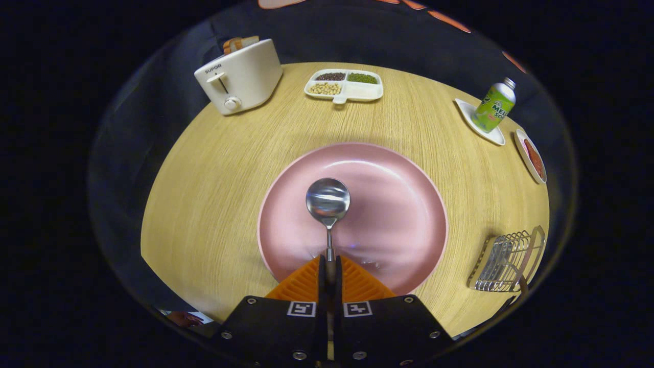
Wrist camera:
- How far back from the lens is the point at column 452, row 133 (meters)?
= 0.236
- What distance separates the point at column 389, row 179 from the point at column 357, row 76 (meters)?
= 0.303
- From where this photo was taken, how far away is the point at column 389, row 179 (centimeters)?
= 19.3
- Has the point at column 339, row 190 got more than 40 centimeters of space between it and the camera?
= No.
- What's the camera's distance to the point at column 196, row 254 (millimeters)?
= 177
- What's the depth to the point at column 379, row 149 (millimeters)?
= 188
